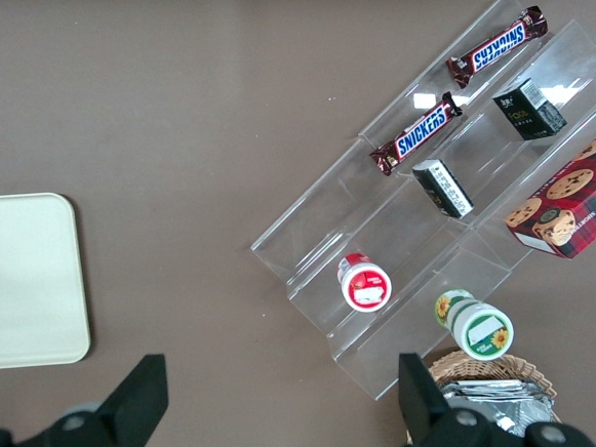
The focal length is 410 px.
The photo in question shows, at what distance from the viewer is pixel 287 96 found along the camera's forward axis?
58.5cm

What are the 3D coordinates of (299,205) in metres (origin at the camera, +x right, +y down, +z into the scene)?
(0.002, -0.027, 0.604)

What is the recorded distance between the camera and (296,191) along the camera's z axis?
1.985 ft

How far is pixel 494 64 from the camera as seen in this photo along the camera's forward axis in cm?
56.1

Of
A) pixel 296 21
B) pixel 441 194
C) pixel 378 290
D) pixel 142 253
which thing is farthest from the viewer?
pixel 142 253

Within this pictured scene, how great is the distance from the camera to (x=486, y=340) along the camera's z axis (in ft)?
1.282

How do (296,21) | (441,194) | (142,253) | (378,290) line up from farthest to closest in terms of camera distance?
(142,253), (296,21), (441,194), (378,290)

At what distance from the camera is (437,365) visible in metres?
0.598

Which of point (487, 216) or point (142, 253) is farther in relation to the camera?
point (142, 253)

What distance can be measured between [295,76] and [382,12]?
0.496ft

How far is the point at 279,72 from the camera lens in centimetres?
58.1

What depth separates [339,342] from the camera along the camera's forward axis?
560 millimetres

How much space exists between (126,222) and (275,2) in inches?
15.05

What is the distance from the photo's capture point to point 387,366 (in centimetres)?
54.5

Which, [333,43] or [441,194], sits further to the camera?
[333,43]

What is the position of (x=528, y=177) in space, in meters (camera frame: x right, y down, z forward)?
(0.259, -0.051, 0.451)

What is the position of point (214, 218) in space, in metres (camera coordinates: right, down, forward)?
(-0.123, -0.007, 0.610)

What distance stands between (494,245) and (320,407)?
36.5 centimetres

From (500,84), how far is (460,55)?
2.72 inches

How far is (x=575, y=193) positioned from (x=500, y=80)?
0.246 meters

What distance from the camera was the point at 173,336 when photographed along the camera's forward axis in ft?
2.077

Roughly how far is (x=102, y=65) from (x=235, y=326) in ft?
1.389

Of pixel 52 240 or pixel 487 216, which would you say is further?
pixel 52 240
